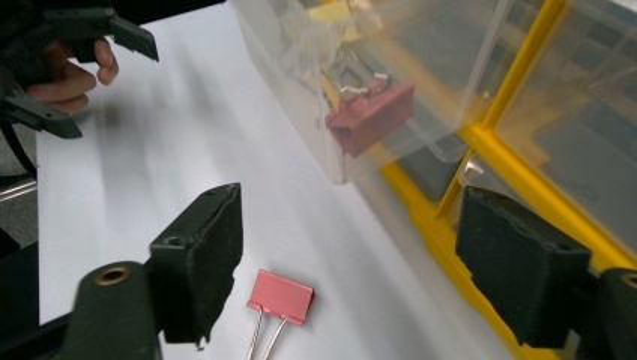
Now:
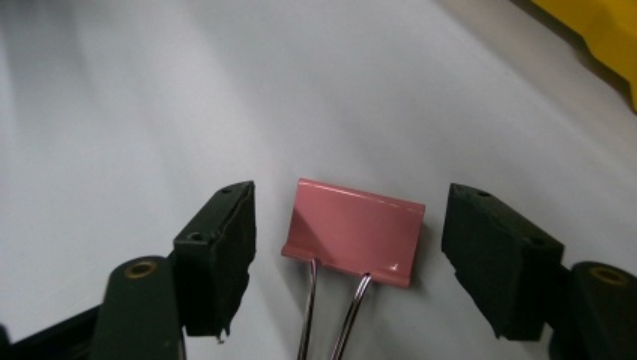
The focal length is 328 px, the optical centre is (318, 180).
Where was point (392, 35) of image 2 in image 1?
[323, 189]
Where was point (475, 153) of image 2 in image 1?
[351, 262]
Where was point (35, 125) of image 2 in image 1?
[113, 213]
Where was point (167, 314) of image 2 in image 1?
on the gripper
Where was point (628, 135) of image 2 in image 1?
[422, 262]
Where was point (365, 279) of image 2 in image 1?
[284, 321]
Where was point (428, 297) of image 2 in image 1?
[315, 334]
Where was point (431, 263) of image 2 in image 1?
[318, 316]
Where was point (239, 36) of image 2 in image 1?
[241, 176]
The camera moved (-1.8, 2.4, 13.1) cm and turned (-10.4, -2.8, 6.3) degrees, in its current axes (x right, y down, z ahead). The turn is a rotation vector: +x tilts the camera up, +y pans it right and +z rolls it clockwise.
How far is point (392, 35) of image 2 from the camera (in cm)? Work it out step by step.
In image 1: (323, 189)
Lens distortion: small
Without the rotation = (323, 189) rotated by (10.4, 2.8, -6.3) degrees = (337, 128)
Disparity in y = 128 - 35 = 93 px
Pixels from centre = 128 - 180 = -52 px
Depth = (focal length × move down - pixels from centre × move ahead) / disparity = (328 × 2.4 - (-52) × 13.1) / 93 = (787.2 - (-681.2)) / 93 = 1468.4 / 93 = 15.8 cm
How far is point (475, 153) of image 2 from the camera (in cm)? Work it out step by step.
In image 1: (351, 262)
Lens distortion: small
Without the rotation = (351, 262) rotated by (10.4, 2.8, -6.3) degrees = (372, 196)
Disparity in x = 372 - 475 = -103 px
Pixels from centre = 372 - 318 = 54 px
Depth = (focal length × move right - pixels from centre × move ahead) / disparity = (328 × (-1.8) - 54 × 13.1) / (-103) = (-590.4 - 707.4) / (-103) = -1297.8 / (-103) = 12.6 cm
